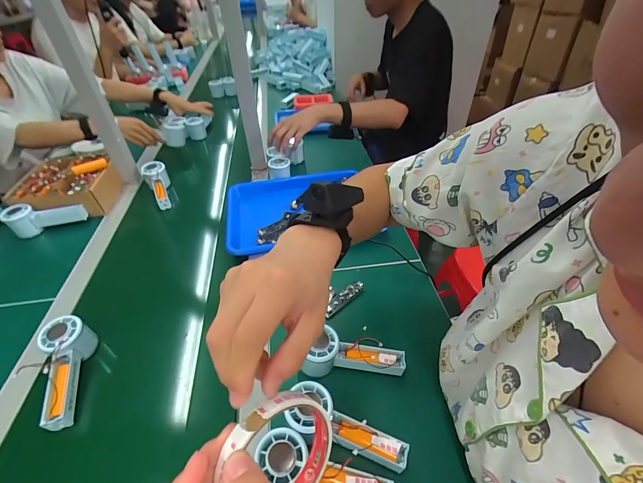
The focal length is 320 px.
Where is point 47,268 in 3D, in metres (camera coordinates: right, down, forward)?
(-0.637, 0.062, 0.746)

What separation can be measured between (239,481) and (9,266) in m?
0.842

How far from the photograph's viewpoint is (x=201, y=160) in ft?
3.432

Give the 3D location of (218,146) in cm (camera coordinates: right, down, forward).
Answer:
(-35.4, -32.4, 109.6)

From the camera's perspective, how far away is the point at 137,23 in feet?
5.821

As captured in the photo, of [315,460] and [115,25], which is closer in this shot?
[315,460]

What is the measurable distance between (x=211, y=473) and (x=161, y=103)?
1.134 metres

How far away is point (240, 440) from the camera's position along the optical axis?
0.198 metres

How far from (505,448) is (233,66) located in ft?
2.543

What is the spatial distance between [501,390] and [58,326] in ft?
1.917

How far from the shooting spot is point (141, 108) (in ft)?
3.688

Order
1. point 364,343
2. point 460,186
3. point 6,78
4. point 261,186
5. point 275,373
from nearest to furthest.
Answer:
point 275,373 → point 460,186 → point 364,343 → point 261,186 → point 6,78

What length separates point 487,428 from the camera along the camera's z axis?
30.7cm

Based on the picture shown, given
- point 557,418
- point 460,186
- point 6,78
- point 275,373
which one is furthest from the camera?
point 6,78

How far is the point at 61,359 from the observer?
46.4 centimetres

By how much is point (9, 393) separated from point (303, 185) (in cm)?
63.3

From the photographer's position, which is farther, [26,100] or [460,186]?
[26,100]

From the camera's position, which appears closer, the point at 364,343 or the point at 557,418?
the point at 557,418

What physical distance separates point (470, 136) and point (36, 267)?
92.0 cm

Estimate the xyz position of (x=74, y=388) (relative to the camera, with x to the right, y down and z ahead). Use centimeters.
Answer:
(-34.6, 20.5, 44.9)

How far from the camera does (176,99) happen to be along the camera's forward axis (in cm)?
104.4

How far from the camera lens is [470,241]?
14.58 inches

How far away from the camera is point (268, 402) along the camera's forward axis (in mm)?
217
